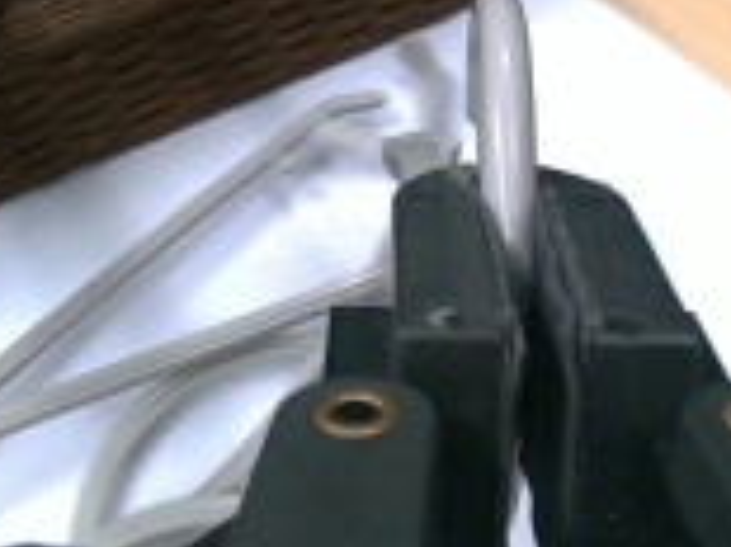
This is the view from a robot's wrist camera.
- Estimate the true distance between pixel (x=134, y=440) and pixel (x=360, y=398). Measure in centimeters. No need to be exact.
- Approx. 31 cm
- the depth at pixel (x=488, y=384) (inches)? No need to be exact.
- Approx. 3 in
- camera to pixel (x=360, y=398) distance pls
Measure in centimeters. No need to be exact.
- Approx. 7 cm
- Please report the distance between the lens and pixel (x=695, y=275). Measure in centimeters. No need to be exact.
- Approx. 39 cm
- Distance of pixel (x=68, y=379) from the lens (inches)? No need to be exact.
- Approx. 15 in
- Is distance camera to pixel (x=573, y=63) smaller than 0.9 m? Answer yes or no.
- Yes
